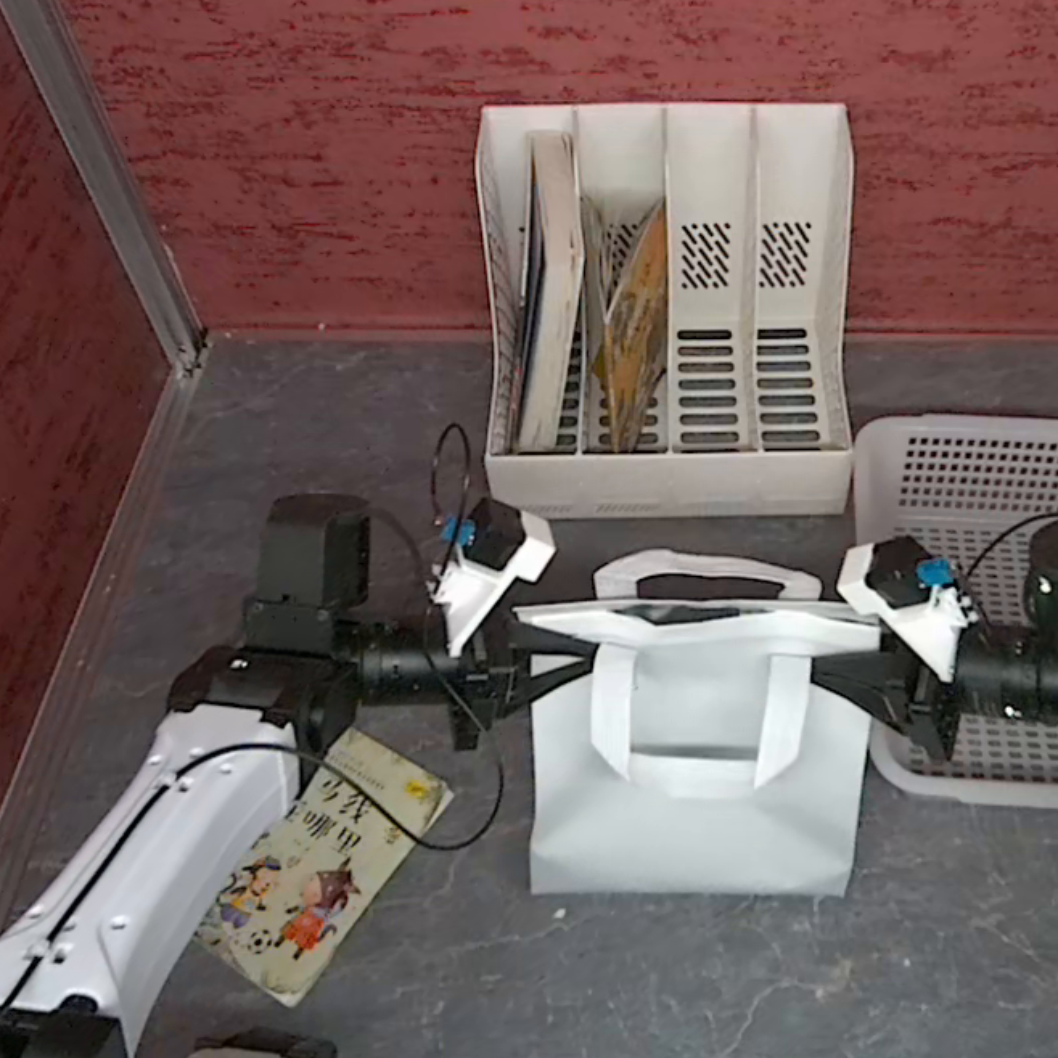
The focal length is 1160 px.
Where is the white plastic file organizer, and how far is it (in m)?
(653, 282), 1.041 m
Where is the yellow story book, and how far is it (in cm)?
(627, 262), 96.7 cm
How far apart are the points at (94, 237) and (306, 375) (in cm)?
23.2
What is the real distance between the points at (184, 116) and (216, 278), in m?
0.200
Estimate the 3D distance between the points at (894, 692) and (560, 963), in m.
0.344
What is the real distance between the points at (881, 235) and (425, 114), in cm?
45.7
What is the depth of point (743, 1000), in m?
0.822
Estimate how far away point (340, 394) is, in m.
1.190
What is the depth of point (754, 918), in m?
0.856
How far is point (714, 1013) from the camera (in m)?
0.819
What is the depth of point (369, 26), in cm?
98.8
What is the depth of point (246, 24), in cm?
99.2
